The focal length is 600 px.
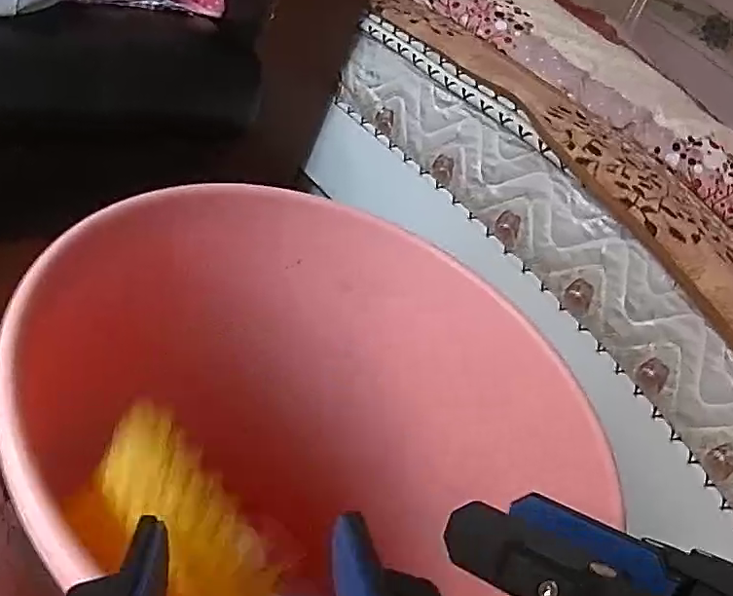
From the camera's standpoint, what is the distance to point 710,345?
0.700 meters

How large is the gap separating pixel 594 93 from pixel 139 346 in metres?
1.025

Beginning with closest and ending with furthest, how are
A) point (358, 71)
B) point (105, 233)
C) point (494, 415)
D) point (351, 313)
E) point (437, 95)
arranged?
point (105, 233), point (494, 415), point (351, 313), point (437, 95), point (358, 71)

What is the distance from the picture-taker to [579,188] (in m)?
0.814

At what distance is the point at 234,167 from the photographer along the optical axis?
1089 mm

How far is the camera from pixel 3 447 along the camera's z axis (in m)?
0.121

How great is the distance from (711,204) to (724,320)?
0.311m

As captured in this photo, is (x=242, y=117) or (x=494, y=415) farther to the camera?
(x=242, y=117)

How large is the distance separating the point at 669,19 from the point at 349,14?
2.473 meters

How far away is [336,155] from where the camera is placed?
1167 millimetres

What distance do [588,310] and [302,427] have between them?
2.052 feet

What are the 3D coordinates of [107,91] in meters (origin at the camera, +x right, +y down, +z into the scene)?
(-0.370, -0.322, 0.803)

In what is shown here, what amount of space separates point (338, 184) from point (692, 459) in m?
0.810

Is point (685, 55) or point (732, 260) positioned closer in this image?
point (732, 260)

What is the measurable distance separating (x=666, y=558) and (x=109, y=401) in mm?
207

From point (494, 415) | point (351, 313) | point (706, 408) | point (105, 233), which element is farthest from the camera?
point (706, 408)

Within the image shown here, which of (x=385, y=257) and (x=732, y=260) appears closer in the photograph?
(x=385, y=257)

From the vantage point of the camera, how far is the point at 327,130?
3.828ft

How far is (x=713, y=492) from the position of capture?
0.706m

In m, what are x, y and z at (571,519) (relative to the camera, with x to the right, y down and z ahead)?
(0.066, 0.065, 0.170)

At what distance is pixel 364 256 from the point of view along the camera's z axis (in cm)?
28.8

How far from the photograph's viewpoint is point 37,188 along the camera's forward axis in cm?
83.6

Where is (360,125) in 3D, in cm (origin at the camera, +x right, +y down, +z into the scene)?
(-0.3, -32.6, 110.5)
